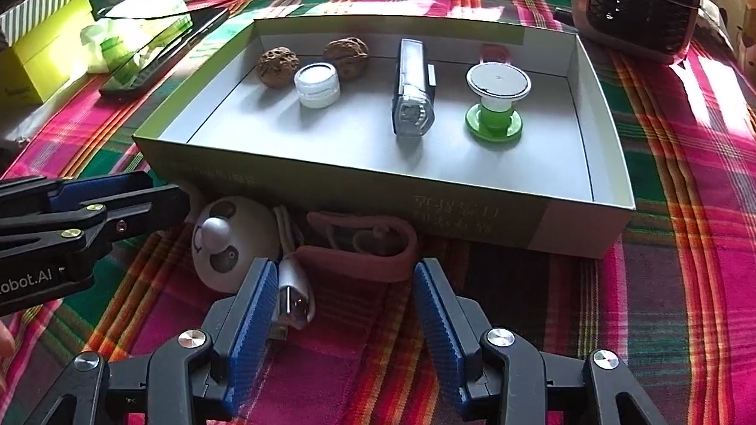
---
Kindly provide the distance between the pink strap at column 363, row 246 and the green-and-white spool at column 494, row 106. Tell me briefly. They're about 9.8 centimetres apart.
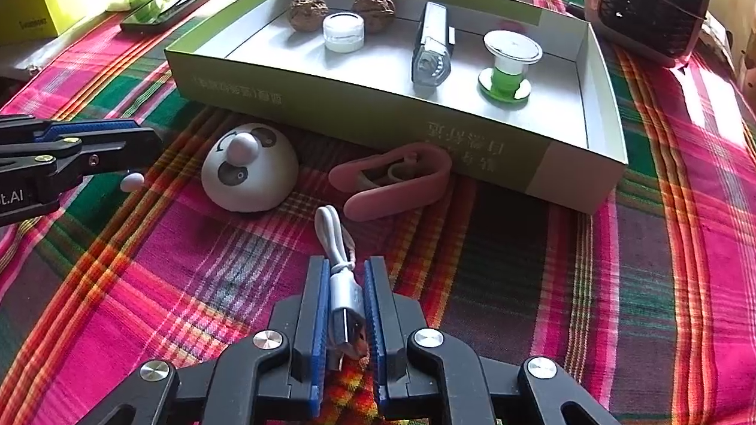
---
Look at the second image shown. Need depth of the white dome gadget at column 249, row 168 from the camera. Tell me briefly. Around 15.2 centimetres.
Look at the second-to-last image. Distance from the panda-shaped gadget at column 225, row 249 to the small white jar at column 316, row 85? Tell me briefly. I get 11.8 centimetres.
